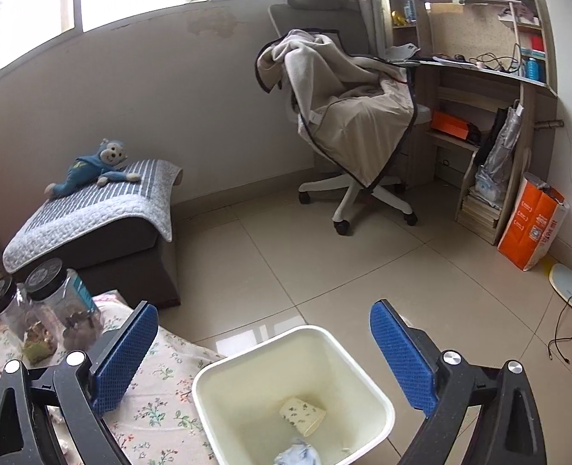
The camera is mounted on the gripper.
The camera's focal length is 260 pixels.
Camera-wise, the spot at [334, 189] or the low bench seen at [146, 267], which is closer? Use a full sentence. Measured from the camera, the closer of the spot at [334, 189] and the low bench seen at [146, 267] is the low bench seen at [146, 267].
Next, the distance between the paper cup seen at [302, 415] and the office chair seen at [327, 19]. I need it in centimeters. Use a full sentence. Between the paper cup seen at [302, 415] and the office chair seen at [327, 19], the distance is 148.9 cm.
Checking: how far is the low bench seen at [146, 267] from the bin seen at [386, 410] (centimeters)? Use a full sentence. Between the low bench seen at [146, 267] and the bin seen at [386, 410], the distance is 66.5 cm.
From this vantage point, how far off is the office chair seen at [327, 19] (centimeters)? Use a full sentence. The depth of the office chair seen at [327, 19] is 94.0 cm.
